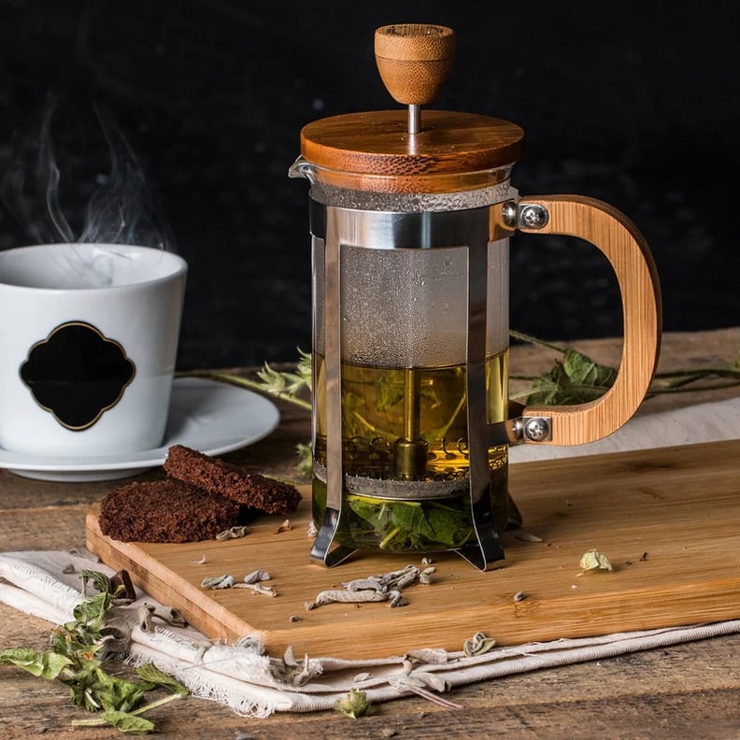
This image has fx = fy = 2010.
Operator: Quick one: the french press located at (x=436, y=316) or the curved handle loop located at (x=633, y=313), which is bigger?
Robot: the french press
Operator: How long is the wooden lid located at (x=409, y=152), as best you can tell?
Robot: 81 millimetres
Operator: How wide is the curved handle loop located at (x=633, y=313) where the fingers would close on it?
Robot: 61 millimetres
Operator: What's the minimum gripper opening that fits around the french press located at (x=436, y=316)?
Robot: 129 millimetres
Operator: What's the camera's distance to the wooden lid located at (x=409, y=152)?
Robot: 724 millimetres
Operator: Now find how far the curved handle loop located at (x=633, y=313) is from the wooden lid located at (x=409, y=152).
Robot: 106 millimetres
